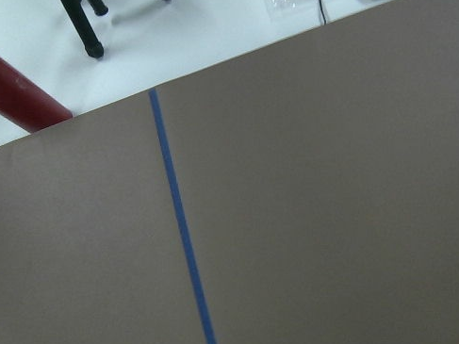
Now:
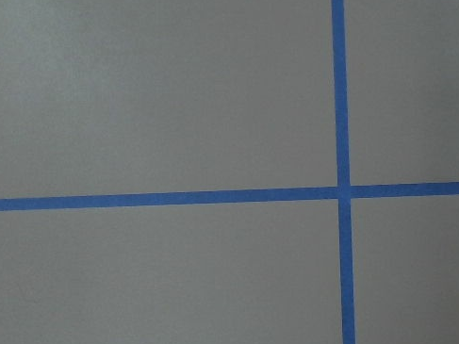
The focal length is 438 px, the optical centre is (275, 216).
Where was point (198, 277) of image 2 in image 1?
out of view
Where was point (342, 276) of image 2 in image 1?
out of view
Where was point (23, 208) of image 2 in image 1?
out of view
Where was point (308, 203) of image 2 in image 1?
out of view
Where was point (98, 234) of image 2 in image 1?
out of view
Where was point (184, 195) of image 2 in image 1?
out of view
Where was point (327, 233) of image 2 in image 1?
out of view
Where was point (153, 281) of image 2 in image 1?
out of view
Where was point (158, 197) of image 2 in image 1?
out of view
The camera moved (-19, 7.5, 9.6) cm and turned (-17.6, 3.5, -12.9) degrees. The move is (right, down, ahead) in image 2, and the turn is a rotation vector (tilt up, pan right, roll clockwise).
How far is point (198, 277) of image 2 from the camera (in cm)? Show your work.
Match in image 1: out of view, so can't triangulate
Depth by eye ≈ 35.8 cm
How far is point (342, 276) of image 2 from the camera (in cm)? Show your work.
Match in image 1: out of view, so can't triangulate
Depth by eye ≈ 35.0 cm
